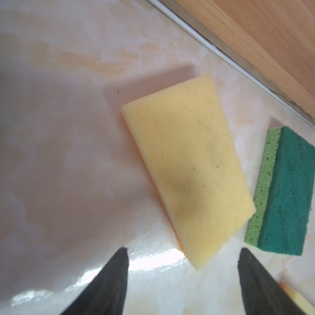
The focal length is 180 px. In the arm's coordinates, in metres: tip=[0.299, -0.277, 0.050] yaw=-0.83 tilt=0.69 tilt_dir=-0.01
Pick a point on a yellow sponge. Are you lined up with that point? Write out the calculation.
Yellow sponge: at (187, 169)
Spot straight below the gripper: (152, 232)
Error right in the picture ~ 0.016 m
Error up in the picture ~ 0.044 m
Picture right, in the arm's axes = (cos(yaw), sin(yaw)) = (cos(-0.83), sin(-0.83)) = (0.675, -0.738)
Picture up, in the arm's axes = (-sin(yaw), cos(yaw)) = (0.738, 0.675)
Move = error right * picture right + error up * picture up = 0.016 * (0.675, -0.738) + 0.044 * (0.738, 0.675) = (0.043, 0.018) m
Goal = tip + move = (0.299, -0.277) + (0.043, 0.018) = (0.342, -0.259) m
Distance to move = sqrt(0.043**2 + 0.018**2) = 0.047 m
Lined up (within 0.02 m)? 0.047 >= 0.02, so no
